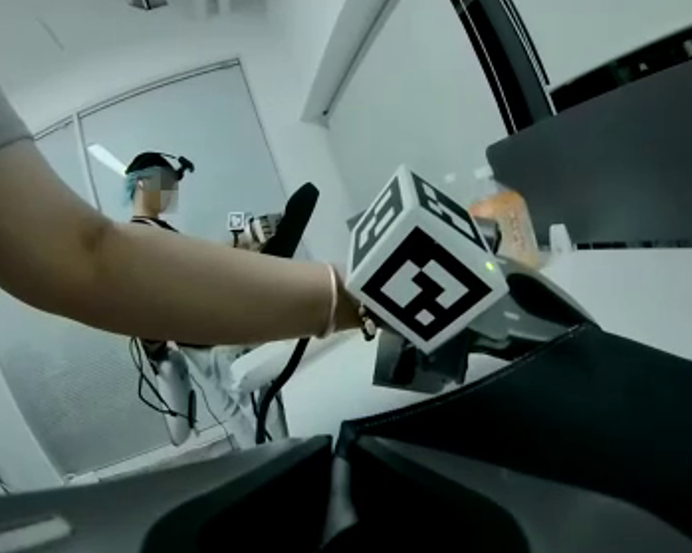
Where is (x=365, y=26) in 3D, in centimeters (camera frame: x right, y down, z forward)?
(8.2, -104.9, 105.3)

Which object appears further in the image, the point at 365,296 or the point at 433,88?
the point at 433,88

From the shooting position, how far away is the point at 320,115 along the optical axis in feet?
5.950

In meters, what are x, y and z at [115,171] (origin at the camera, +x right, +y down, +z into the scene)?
(-1.424, -0.669, 1.543)

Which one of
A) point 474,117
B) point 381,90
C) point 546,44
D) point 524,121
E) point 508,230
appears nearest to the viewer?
point 508,230

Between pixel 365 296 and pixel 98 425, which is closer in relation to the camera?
pixel 365 296

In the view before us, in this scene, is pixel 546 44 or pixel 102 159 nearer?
pixel 546 44

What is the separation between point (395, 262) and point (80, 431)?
2.381 meters

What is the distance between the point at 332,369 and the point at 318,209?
5.179ft

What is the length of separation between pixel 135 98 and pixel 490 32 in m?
2.018

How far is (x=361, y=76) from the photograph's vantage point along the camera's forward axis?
1280 millimetres

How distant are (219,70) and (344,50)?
1.004 m

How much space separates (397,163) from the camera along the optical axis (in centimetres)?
130.9

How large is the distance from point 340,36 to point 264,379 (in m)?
1.361

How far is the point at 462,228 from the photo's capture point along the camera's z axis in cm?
15.2

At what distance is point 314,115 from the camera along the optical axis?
1.798 m

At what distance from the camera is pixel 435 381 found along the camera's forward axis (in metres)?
0.219

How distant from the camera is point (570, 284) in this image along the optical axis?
0.372 metres

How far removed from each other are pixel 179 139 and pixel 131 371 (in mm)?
1455

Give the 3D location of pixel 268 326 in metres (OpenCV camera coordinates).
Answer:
(-0.060, 0.038, 0.224)

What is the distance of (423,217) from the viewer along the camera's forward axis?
136 millimetres

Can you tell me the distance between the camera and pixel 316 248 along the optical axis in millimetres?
1889

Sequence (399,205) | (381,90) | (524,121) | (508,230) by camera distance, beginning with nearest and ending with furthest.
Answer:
(399,205), (508,230), (524,121), (381,90)
